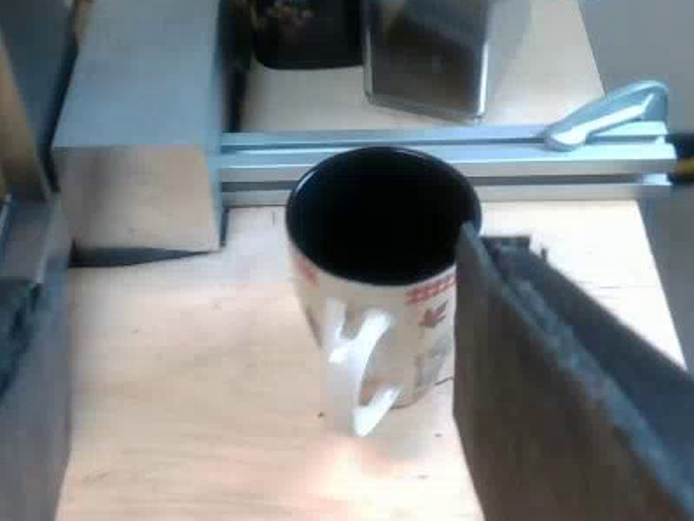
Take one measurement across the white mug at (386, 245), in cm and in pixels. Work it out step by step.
True size ≈ 11.6 cm
Edge pixels: (369, 149), (415, 401)
Size in the image = √((415 − 369)² + (401 − 149)²) = 256 px
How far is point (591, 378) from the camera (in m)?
0.091
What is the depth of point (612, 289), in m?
0.535
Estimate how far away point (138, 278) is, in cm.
57.1
